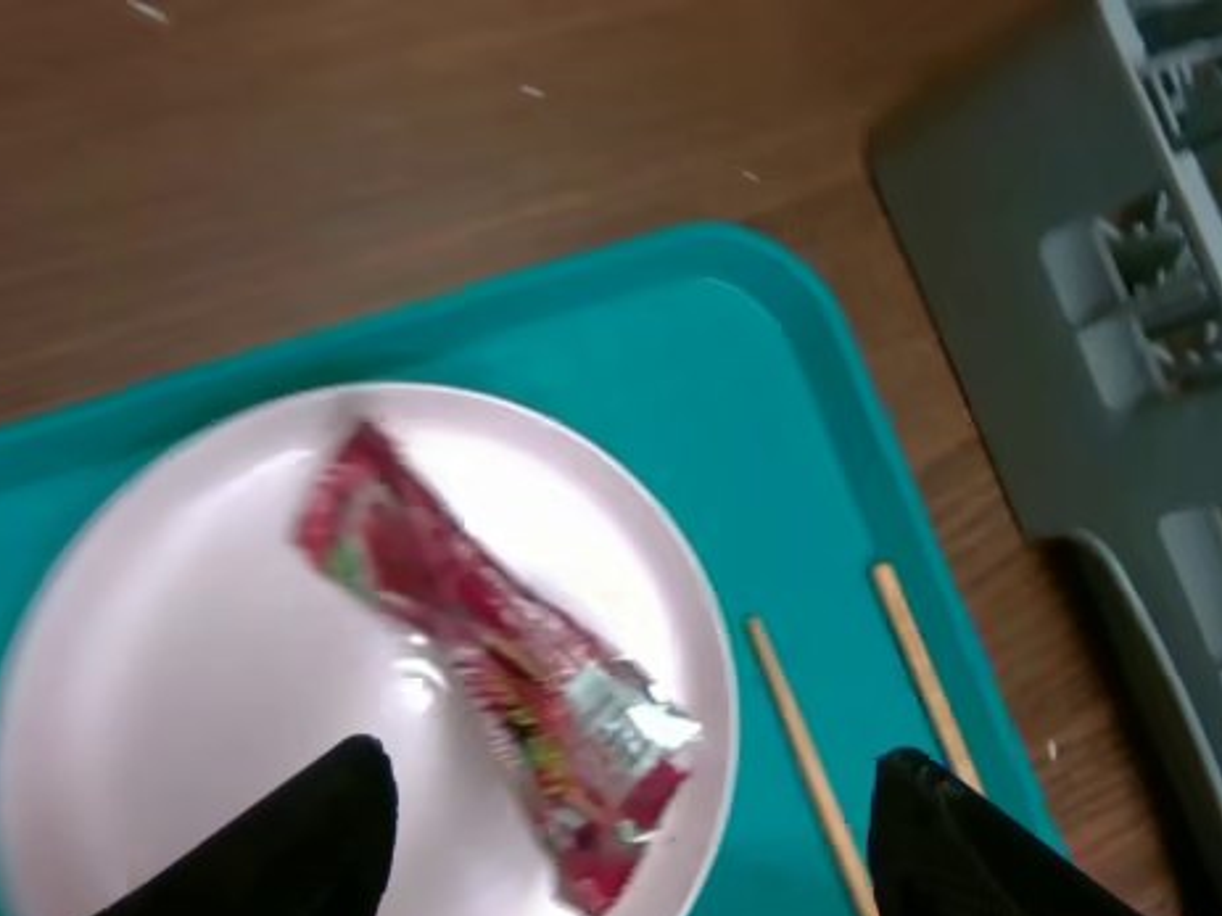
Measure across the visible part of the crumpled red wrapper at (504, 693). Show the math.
Actual span ~ 12.7 cm
Edge pixels: (305, 510), (657, 834)
Span in the image = sqrt((657 - 305)**2 + (834 - 510)**2) = 478 px
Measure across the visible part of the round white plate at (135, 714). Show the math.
Actual span ~ 18.3 cm
Edge pixels: (6, 666), (729, 666)
Span in the image = 729 - 6 = 723 px
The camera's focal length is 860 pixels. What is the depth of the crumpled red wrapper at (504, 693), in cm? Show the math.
Depth = focal length * actual span / span in the image = 860 * 12.7 / 478 = 22.8 cm
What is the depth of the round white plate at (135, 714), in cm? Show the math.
Depth = focal length * actual span / span in the image = 860 * 18.3 / 723 = 21.8 cm
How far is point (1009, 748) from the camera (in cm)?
28.8
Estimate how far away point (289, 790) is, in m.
0.08
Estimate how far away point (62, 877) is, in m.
0.20
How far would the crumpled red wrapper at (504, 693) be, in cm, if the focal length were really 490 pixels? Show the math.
Depth = focal length * actual span / span in the image = 490 * 12.7 / 478 = 13.0 cm
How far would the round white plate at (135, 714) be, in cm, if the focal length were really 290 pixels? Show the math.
Depth = focal length * actual span / span in the image = 290 * 18.3 / 723 = 7.3 cm
